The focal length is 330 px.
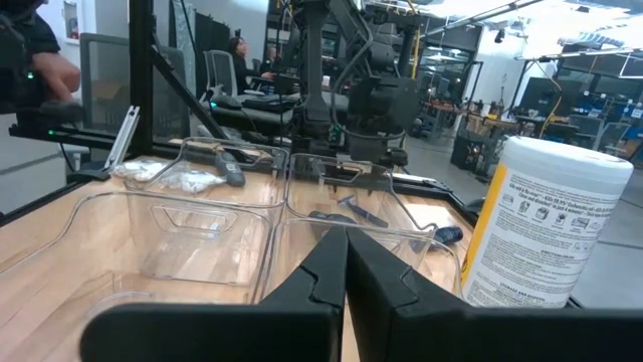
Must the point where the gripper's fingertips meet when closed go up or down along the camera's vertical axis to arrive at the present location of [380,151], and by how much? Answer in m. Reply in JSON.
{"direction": "up", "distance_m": 0.070}

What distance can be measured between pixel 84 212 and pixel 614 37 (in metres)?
6.557

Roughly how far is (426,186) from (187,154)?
0.593m

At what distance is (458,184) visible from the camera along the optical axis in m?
4.146

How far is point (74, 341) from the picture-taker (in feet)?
0.884

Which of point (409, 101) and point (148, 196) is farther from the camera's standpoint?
point (409, 101)

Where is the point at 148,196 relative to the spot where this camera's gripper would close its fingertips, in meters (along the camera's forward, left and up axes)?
(0.204, 0.176, 0.004)

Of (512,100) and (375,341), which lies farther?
(512,100)

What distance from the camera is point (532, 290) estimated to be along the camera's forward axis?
31.9 centimetres

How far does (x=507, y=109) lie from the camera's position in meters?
4.946

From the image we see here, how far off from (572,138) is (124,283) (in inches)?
199.90

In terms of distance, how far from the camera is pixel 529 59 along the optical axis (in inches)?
191.41

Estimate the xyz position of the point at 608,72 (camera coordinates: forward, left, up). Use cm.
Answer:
(478.7, -428.7, 161.7)

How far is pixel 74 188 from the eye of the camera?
53.0cm

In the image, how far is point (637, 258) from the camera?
3083 mm

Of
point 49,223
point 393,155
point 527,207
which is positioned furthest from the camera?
point 393,155

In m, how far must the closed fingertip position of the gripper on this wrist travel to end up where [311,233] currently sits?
0.213

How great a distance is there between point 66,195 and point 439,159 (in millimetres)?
5277

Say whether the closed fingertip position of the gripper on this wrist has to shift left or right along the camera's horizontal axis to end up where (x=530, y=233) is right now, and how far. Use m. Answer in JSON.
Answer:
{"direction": "right", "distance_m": 0.193}

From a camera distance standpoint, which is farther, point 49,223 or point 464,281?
point 49,223

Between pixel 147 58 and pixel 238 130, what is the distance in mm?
496

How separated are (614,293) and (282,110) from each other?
285.2 centimetres

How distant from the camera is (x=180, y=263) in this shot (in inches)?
13.90

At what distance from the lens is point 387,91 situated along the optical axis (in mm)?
518

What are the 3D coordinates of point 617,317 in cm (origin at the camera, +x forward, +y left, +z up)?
(3.4, -3.1, -1.4)

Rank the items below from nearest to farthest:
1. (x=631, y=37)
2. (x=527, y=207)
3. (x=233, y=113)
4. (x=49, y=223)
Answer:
(x=527, y=207), (x=49, y=223), (x=233, y=113), (x=631, y=37)

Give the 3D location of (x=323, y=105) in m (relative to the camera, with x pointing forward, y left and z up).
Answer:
(0.695, -0.008, 0.164)
